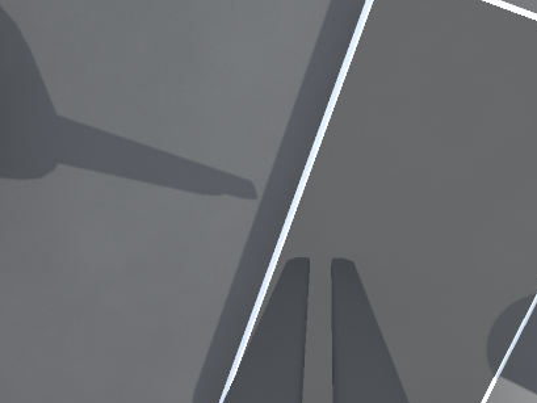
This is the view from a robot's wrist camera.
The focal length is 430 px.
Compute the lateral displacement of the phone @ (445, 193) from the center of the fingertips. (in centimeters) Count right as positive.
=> 3
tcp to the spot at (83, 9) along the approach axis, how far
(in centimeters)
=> 5
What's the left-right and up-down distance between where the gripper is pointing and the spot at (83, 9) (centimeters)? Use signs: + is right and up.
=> [-7, 5]
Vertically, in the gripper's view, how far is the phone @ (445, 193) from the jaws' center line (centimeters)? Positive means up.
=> 1
